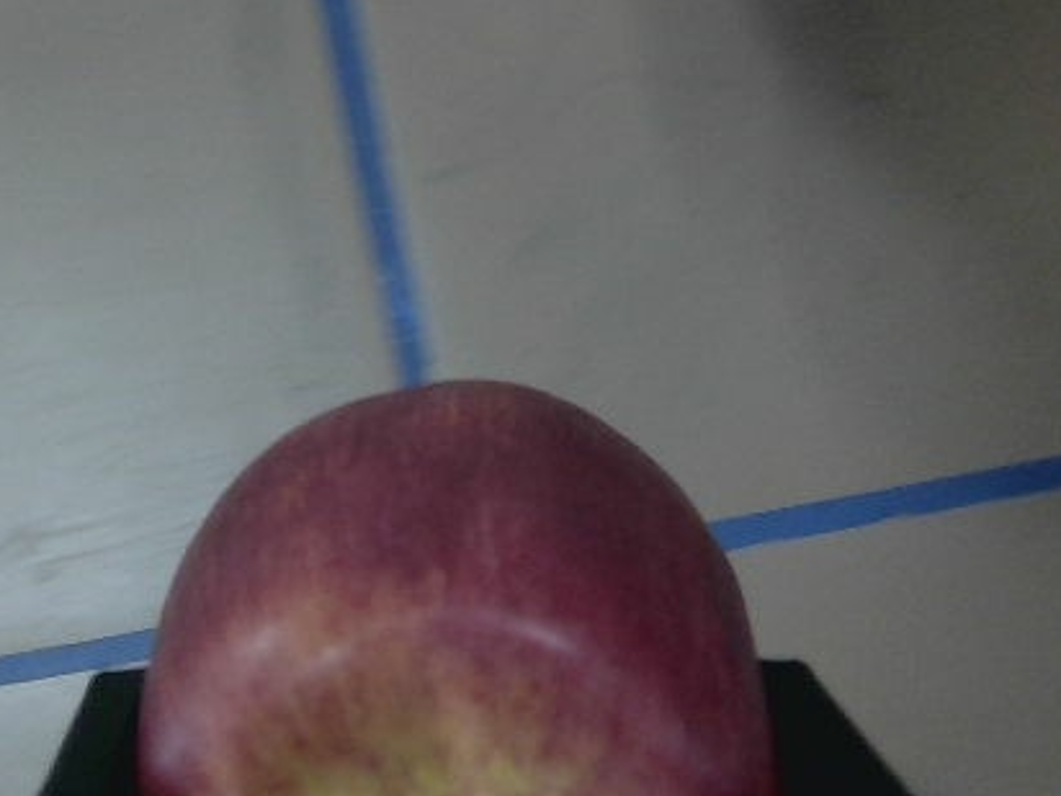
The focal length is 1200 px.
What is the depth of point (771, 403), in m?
0.329
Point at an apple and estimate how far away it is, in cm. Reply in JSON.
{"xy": [457, 660], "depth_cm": 12.1}
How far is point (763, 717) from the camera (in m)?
0.132
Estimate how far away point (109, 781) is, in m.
0.125
